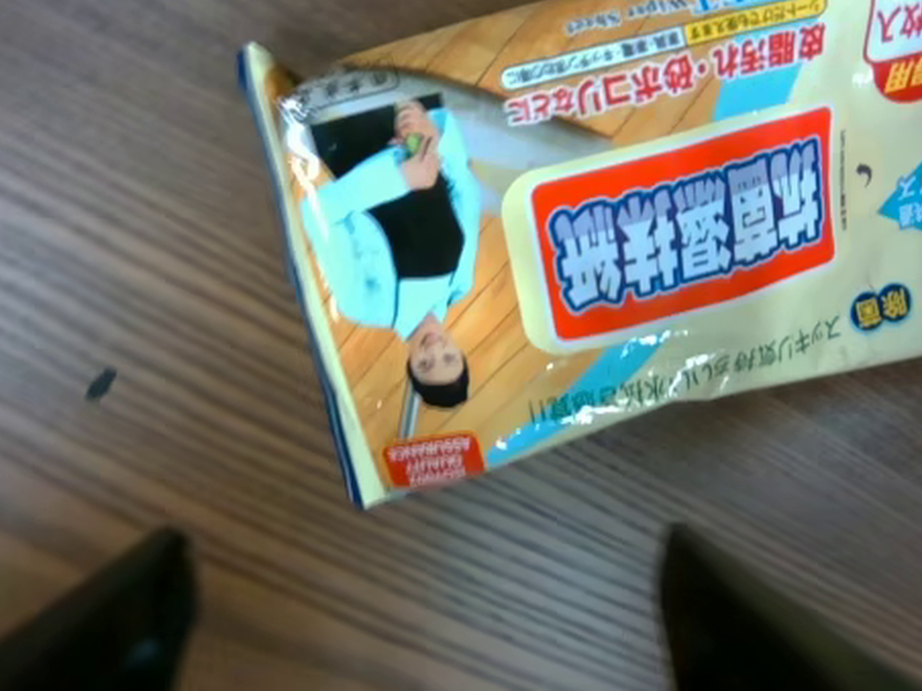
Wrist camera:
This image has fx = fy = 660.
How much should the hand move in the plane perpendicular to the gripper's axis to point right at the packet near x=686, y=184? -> right by 6.5 cm; up by 3.1 cm
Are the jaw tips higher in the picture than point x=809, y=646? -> yes
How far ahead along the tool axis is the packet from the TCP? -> 9.4 cm
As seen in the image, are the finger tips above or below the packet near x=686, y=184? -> below
